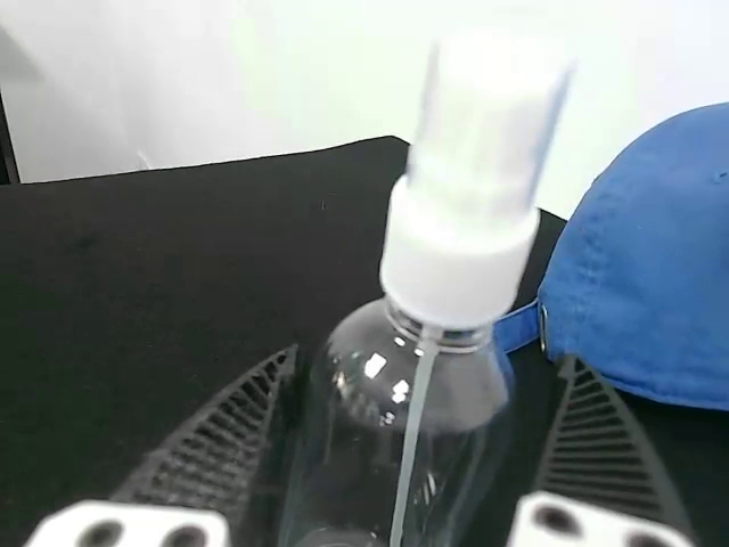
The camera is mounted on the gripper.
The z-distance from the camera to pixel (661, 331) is 211 millimetres.
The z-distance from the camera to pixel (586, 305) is 227 millimetres.
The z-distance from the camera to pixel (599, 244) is 224 millimetres.
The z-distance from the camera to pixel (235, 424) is 97 millimetres.
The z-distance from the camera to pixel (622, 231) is 219 millimetres.
